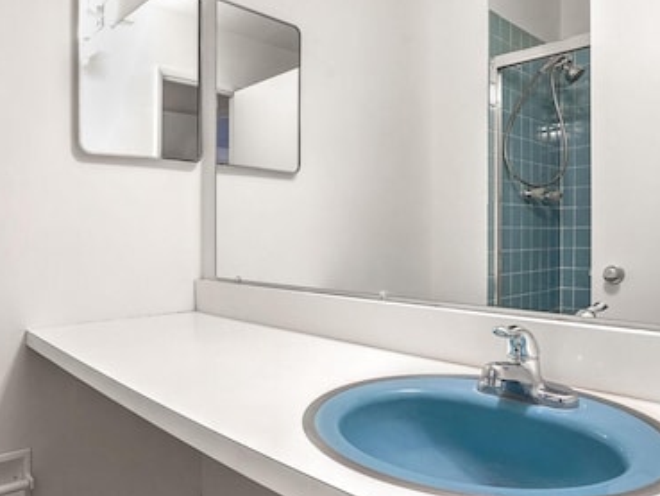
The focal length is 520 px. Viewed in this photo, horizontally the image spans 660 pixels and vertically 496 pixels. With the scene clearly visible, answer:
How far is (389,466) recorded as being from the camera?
2.16 feet

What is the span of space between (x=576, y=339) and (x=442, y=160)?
461 millimetres

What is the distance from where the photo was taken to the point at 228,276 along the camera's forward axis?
1685 millimetres

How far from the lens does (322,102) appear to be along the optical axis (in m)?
1.48

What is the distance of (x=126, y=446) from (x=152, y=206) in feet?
2.48

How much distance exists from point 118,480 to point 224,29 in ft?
4.83

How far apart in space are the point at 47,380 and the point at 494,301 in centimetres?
118

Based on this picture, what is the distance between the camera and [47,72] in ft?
4.45

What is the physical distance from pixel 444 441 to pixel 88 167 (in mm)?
1176

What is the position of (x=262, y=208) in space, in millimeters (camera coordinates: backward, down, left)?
(-1618, -122, 217)

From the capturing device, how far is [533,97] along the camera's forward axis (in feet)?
3.54

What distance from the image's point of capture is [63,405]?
141cm

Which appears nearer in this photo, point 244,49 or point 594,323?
point 594,323

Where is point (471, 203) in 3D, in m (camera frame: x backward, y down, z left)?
(-1.19, -0.10, -0.30)

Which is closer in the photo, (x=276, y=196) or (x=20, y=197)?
(x=20, y=197)

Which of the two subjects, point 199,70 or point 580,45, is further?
point 199,70

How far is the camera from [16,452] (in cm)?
131

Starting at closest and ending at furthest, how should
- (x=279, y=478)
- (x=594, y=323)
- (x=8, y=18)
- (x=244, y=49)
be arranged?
1. (x=279, y=478)
2. (x=594, y=323)
3. (x=8, y=18)
4. (x=244, y=49)

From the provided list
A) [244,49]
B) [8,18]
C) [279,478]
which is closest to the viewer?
[279,478]

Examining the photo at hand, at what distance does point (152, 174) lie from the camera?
1618 mm

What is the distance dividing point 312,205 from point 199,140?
53 cm

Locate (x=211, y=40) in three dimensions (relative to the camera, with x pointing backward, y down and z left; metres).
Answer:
(-1.75, -0.70, 0.41)

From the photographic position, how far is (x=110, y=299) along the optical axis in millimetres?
1501
